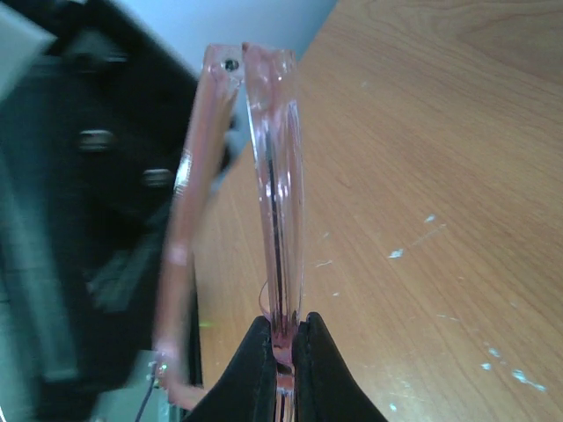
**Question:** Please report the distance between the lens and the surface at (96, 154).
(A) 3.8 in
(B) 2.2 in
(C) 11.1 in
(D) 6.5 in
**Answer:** A

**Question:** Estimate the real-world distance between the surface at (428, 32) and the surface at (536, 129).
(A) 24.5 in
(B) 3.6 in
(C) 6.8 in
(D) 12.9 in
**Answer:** C

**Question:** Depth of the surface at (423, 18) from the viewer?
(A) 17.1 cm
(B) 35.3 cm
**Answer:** B

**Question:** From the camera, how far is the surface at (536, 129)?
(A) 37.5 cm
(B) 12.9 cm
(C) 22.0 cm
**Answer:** C

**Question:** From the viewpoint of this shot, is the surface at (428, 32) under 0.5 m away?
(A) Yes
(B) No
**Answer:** A

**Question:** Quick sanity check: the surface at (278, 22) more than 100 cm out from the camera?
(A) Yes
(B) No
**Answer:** B

